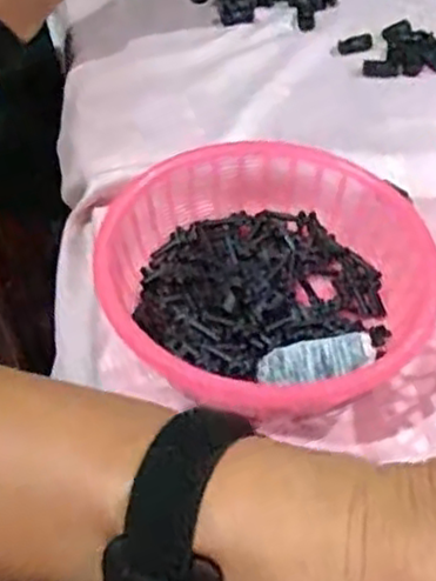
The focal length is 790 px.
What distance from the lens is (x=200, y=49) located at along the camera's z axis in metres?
0.602

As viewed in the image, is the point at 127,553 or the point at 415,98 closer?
the point at 127,553

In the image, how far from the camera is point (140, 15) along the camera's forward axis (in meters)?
0.618

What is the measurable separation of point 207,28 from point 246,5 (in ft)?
0.141

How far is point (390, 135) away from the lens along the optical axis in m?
0.534

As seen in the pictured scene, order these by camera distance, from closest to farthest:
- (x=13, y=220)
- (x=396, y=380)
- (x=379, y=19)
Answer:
(x=396, y=380) → (x=379, y=19) → (x=13, y=220)

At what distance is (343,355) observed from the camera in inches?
15.50

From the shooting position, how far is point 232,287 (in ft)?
1.400

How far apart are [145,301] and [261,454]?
0.676 feet

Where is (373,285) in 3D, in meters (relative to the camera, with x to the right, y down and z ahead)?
(0.087, -0.003, 0.444)

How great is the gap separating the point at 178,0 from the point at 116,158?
19.0 cm

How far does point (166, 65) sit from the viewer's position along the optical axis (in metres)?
0.587

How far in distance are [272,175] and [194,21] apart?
22.8cm

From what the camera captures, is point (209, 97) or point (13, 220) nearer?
point (209, 97)

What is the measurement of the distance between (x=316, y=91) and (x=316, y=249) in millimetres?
161

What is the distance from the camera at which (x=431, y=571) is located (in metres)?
0.202

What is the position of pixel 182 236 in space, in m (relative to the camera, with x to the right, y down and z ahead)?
(-0.020, -0.032, 0.460)

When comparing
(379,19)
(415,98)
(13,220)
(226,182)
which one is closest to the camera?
(226,182)

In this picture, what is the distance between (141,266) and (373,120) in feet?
0.693

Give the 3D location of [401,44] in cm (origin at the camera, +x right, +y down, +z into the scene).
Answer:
(14.4, -19.3, 60.4)

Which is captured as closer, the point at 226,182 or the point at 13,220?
the point at 226,182

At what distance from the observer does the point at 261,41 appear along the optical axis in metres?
0.612

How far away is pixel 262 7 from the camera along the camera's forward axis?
634mm
